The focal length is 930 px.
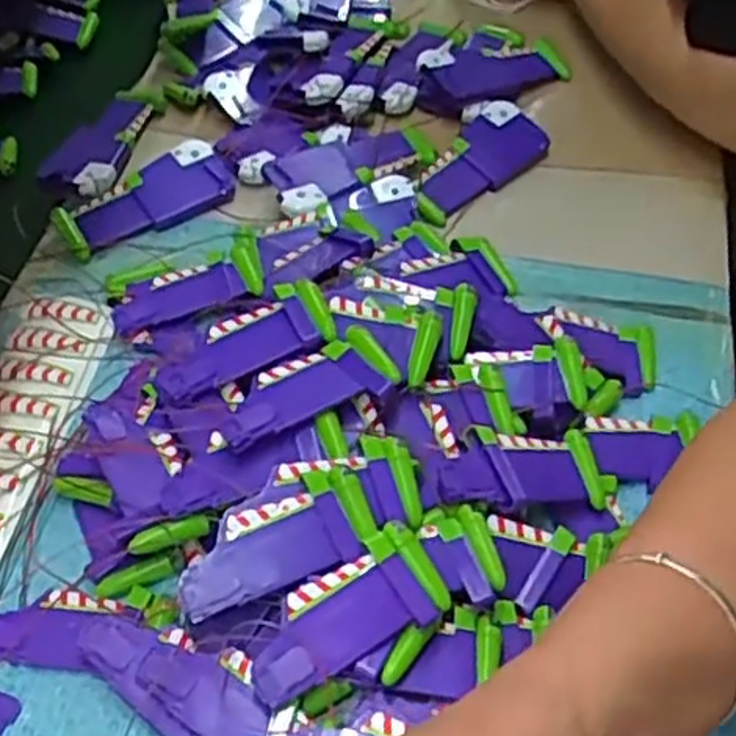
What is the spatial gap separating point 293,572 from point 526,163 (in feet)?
1.237

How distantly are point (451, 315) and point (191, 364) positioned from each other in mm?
142

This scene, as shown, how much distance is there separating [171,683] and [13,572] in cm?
10.7

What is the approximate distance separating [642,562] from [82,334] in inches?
13.99

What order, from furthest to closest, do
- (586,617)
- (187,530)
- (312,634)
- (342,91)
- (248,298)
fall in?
(342,91) > (248,298) > (187,530) > (312,634) > (586,617)

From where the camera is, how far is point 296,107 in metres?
0.674

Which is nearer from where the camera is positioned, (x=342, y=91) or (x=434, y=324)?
(x=434, y=324)

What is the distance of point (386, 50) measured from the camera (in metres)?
0.720

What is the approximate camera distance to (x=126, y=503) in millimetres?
439

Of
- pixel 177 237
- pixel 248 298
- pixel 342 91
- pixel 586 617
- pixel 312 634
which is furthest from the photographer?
pixel 342 91

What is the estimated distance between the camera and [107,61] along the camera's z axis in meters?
0.771

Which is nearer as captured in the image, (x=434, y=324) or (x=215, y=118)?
(x=434, y=324)

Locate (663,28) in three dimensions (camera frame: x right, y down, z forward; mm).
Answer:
(205, -235, 662)

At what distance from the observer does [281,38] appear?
69.9cm

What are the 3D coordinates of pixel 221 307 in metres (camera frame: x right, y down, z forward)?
(-0.086, -0.035, 0.545)

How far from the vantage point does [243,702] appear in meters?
0.387

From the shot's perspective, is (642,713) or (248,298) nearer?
(642,713)

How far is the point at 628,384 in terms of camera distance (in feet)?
1.728

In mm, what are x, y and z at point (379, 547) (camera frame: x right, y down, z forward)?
(5, 77, 394)

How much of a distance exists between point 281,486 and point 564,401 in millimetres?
159

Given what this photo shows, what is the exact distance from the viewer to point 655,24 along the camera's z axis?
66.9cm

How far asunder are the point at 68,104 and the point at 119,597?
1.477 ft

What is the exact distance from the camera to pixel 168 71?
742 millimetres
